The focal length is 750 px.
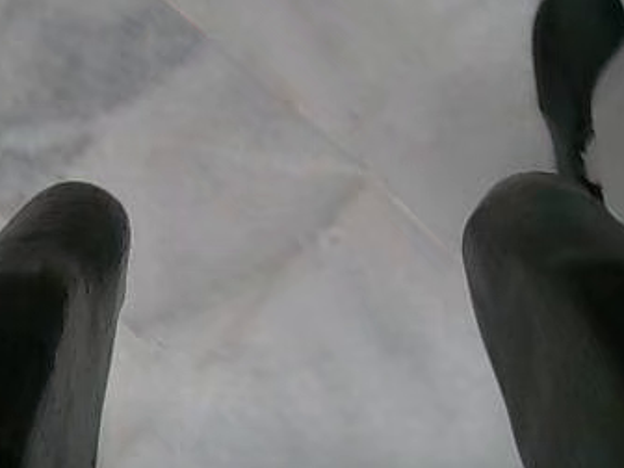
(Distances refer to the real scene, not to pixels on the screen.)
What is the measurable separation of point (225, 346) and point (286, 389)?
6.4 cm

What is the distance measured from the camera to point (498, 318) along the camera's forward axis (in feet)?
0.314

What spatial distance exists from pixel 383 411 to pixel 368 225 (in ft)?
0.521

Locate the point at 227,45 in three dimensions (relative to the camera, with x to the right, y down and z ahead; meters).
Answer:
(-0.069, -0.152, 0.596)

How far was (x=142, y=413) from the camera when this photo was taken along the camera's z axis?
0.665m

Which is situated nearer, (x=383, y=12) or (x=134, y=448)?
(x=383, y=12)

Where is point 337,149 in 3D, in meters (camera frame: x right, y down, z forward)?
(0.019, -0.069, 0.610)

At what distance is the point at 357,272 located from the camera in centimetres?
63.3

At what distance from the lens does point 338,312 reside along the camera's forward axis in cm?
64.0

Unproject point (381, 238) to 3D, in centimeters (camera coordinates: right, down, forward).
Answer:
(5.6, 0.3, 62.5)

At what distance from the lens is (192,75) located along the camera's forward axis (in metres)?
0.603

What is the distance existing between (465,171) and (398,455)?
0.246m

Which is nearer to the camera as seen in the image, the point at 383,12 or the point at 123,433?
the point at 383,12

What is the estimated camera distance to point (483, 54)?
58.5cm

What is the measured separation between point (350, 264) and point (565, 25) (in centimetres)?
24.6

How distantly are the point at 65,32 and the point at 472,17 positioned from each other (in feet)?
1.076

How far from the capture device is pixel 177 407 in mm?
661

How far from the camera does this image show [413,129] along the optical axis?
1.975 ft

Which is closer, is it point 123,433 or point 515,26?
point 515,26

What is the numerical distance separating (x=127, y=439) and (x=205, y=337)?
4.79 inches

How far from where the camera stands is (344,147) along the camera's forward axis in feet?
1.998
